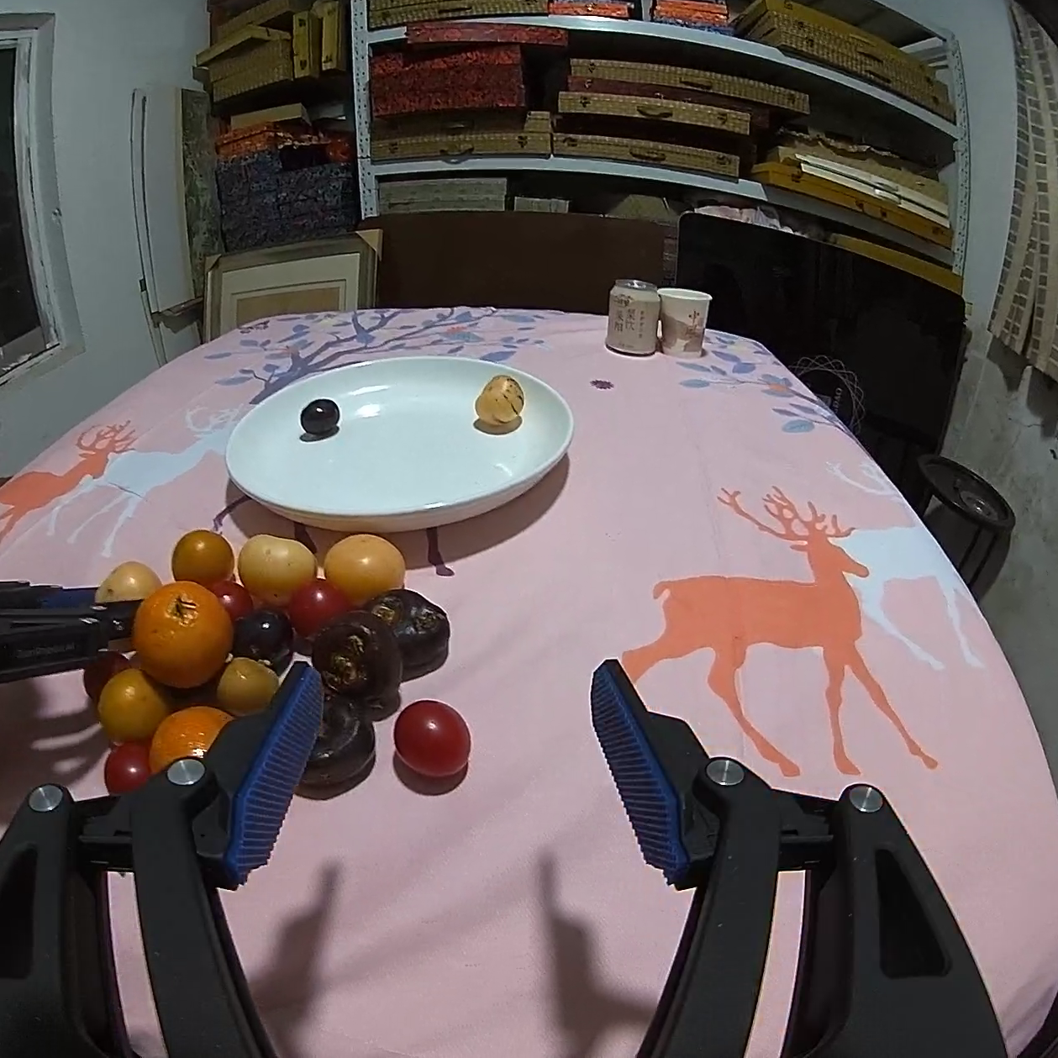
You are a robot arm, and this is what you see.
**So that the arms' paths don't cross, which object should the right-hand arm in the image handle, the paper cup or the red tomato at (429, 729)?
A: the red tomato
B: the paper cup**
B

**Looking from the bottom of the picture upward, is the paper cup seen later than the red tomato at (429, 729)?
A: no
B: yes**
B

**To tow the red tomato at (429, 729) farther from the paper cup, which way should the robot drag it, right or left?
A: left
B: right**
A

**Suppose a depth sensor's output is colored so far things are bright and near things are dark. Which of the paper cup or the red tomato at (429, 729) shows up darker?
A: the paper cup
B: the red tomato**
B

